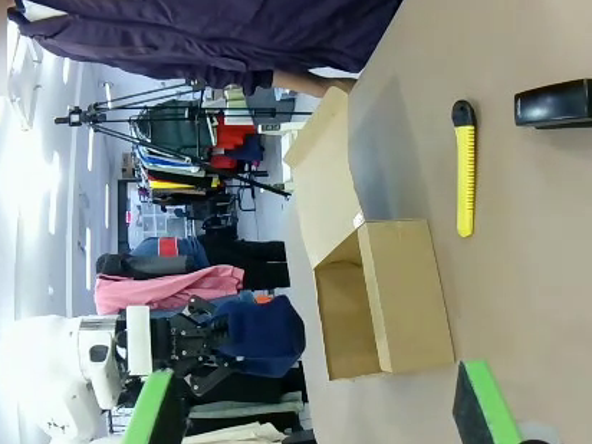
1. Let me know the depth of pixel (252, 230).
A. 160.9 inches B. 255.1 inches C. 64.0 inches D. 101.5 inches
B
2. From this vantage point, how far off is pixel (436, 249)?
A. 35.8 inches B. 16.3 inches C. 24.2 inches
C
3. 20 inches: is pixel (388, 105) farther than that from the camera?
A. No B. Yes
B
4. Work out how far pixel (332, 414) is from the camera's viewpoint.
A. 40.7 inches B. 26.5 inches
A
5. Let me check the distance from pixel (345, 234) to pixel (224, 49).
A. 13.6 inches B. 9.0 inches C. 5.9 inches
A
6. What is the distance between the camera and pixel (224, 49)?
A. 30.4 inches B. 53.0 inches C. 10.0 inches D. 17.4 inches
A
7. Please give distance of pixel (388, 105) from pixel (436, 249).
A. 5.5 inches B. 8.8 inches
B
